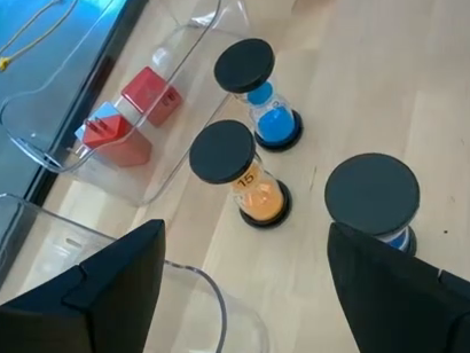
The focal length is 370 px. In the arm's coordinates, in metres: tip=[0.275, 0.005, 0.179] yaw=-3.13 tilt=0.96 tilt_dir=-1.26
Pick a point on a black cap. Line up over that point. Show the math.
Black cap: pixel (224, 146)
Where the gripper would land: (332, 331)
Offset right in the picture ≈ -0.040 m
Offset up in the picture ≈ 0.103 m
Picture right, in the arm's axes = (cos(yaw), sin(yaw)) = (cos(-3.13), sin(-3.13)) = (-1.000, -0.012)
Picture up, in the arm's axes = (-sin(yaw), cos(yaw)) = (0.012, -1.000)
Move = offset right × picture right + offset up × picture up = -0.040 × (-1.000, -0.012) + 0.103 × (0.012, -1.000) = (0.041, -0.103) m
Goal = tip + move = (0.275, 0.005) + (0.041, -0.103) = (0.316, -0.098) m
Distance to move = √(0.041² + (-0.103)²) = 0.111 m
Already lined up (within 0.02 m)? 0.111 ≥ 0.02, so no
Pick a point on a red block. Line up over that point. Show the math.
Red block: pixel (147, 86)
Where the gripper would land: (332, 331)
Offset right in the picture ≈ -0.156 m
Offset up in the picture ≈ 0.264 m
Picture right, in the arm's axes = (cos(yaw), sin(yaw)) = (cos(-3.13), sin(-3.13)) = (-1.000, -0.012)
Picture up, in the arm's axes = (-sin(yaw), cos(yaw)) = (0.012, -1.000)
Move = offset right × picture right + offset up × picture up = -0.156 × (-1.000, -0.012) + 0.264 × (0.012, -1.000) = (0.159, -0.262) m
Goal = tip + move = (0.275, 0.005) + (0.159, -0.262) = (0.434, -0.257) m
Distance to move = √(0.159² + (-0.262)²) = 0.306 m
Already lined up (within 0.02 m)? 0.306 ≥ 0.02, so no
